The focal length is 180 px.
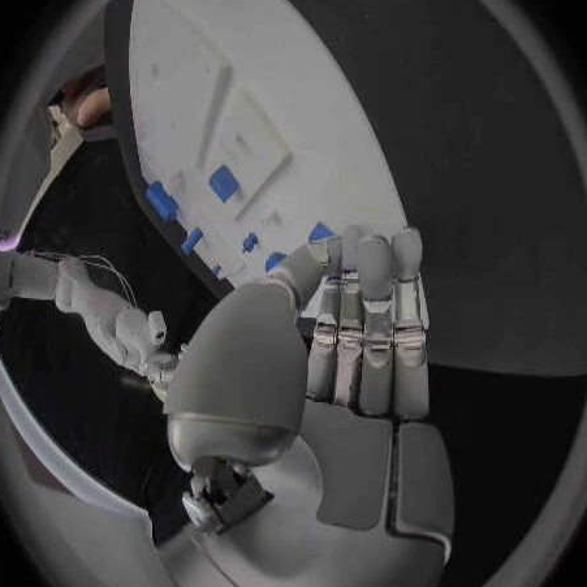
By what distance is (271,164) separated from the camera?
11.3 cm

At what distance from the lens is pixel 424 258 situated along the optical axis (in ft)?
0.357

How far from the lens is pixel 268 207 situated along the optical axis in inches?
6.26

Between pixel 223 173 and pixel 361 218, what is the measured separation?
0.115 meters

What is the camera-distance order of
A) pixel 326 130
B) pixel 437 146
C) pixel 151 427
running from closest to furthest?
pixel 437 146, pixel 326 130, pixel 151 427

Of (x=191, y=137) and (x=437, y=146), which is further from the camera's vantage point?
(x=191, y=137)

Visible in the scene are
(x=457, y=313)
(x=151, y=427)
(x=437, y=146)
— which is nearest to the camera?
(x=437, y=146)

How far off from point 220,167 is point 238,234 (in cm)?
9.3

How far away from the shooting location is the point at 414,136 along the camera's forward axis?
2.63 inches

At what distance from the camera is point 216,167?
142mm

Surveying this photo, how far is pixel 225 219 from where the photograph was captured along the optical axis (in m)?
0.212

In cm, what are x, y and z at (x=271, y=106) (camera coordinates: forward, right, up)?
(9.0, -1.5, 9.6)

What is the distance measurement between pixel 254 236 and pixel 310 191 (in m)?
0.096

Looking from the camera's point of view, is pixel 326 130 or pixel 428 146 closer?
pixel 428 146

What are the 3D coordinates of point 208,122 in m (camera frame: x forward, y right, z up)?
(0.110, -0.069, 0.111)

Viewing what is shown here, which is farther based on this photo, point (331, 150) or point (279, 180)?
point (279, 180)

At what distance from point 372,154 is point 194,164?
0.173m

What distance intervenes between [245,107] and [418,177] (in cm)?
11.3

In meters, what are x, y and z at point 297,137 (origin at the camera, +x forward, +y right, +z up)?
(0.099, 0.002, 0.081)

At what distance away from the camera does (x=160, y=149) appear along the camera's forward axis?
167 millimetres

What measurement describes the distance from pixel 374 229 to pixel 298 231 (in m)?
0.069

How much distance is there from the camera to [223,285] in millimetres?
507

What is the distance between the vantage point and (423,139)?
6.5 cm
